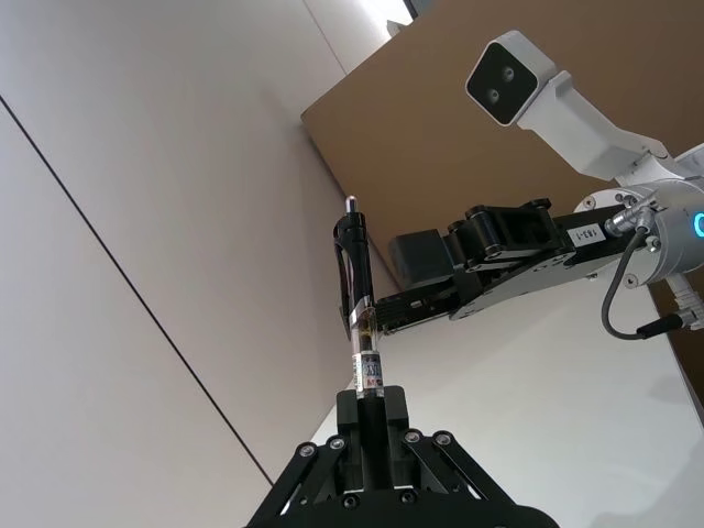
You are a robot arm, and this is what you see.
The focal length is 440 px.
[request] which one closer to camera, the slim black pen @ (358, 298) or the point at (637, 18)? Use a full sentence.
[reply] Between the slim black pen @ (358, 298) and the point at (637, 18), the one closer to the camera is the slim black pen @ (358, 298).
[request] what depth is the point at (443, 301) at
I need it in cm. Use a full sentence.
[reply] The range from the camera to the point at (443, 301) is 22.9 cm.
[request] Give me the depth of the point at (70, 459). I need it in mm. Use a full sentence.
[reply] From the lens, the point at (70, 459) is about 433 mm away.
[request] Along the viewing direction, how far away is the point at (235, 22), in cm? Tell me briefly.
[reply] The point at (235, 22) is at a depth of 88.7 cm.
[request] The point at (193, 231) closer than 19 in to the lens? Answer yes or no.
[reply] no
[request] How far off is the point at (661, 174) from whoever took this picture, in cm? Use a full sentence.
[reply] The point at (661, 174) appears at a camera distance of 26.2 cm.
